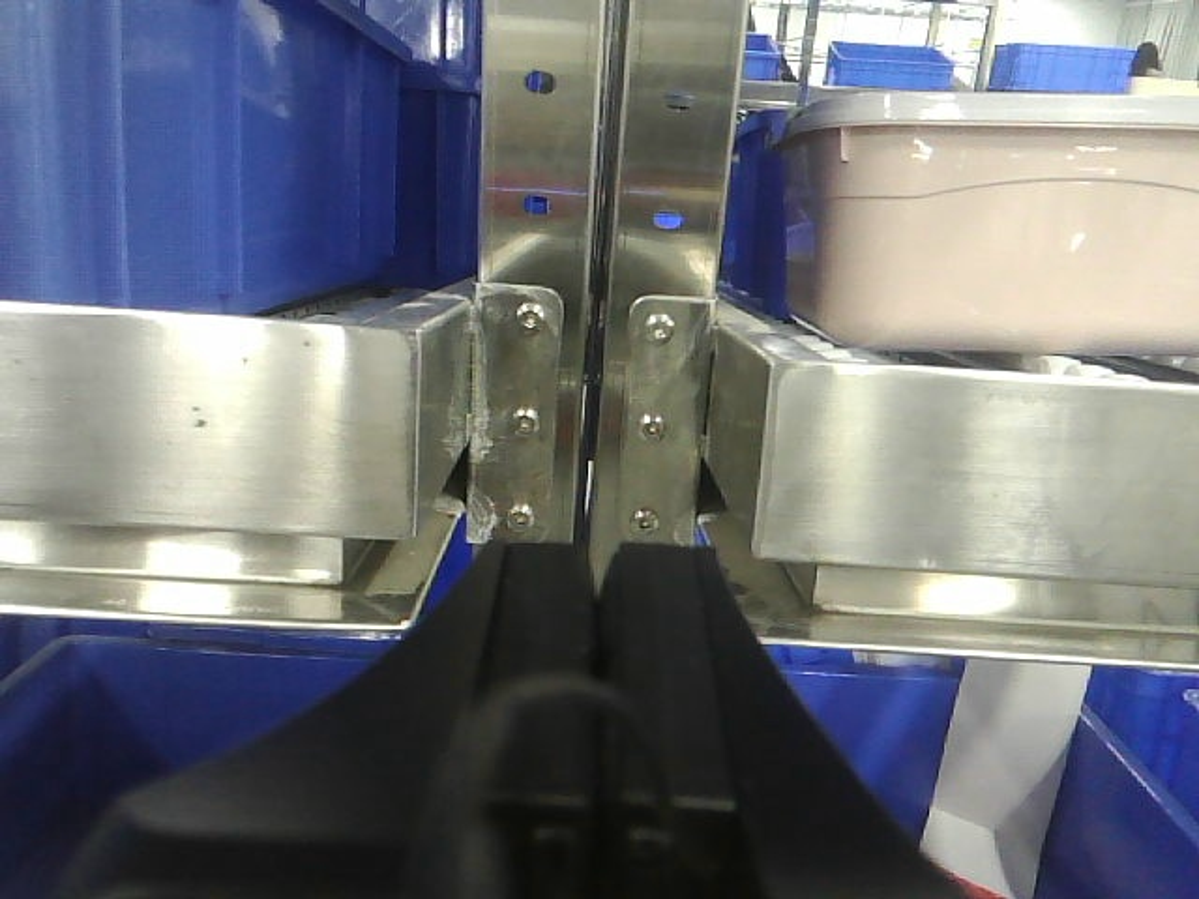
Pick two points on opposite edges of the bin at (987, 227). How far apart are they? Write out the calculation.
Physical size ≈ 14.7 cm
Edge pixels: (986, 352), (990, 93)
Size in pixels = √((990 - 986)² + (352 - 93)²) = 259 px
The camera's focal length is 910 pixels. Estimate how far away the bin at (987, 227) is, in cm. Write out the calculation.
Distance = focal length × physical size / size in pixels = 910 × 14.7 / 259 = 51.6 cm
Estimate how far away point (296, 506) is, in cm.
28.1
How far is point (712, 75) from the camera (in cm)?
38.0
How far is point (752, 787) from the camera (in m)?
0.068
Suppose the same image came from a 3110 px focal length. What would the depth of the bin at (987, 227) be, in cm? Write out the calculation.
Distance = focal length × physical size / size in pixels = 3110 × 14.7 / 259 = 176.5 cm
